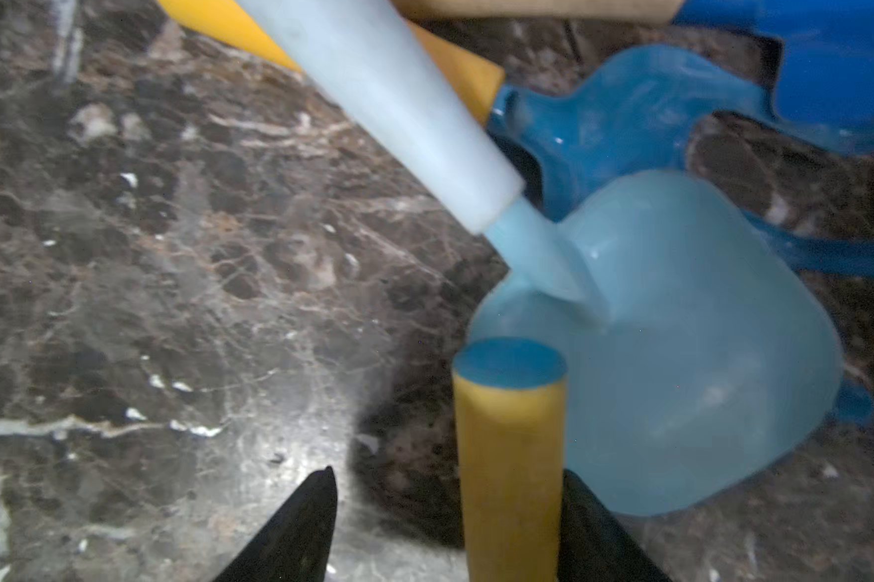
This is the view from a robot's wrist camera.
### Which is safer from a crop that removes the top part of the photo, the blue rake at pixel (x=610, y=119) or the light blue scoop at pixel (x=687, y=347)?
the light blue scoop

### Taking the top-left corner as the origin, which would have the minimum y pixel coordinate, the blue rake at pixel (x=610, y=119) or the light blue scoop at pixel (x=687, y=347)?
the blue rake

